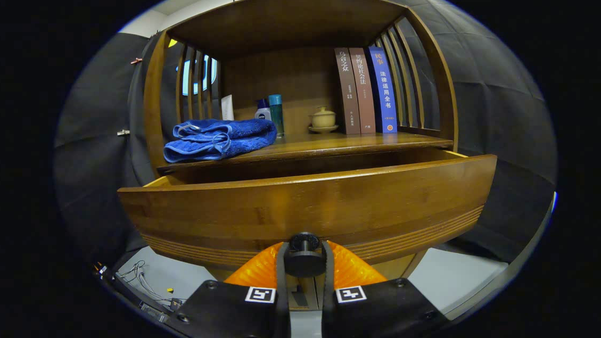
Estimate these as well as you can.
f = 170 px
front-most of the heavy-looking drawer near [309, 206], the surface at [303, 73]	heavy-looking drawer near [309, 206]
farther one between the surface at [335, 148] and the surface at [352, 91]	surface at [352, 91]
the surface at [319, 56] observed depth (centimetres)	46.9
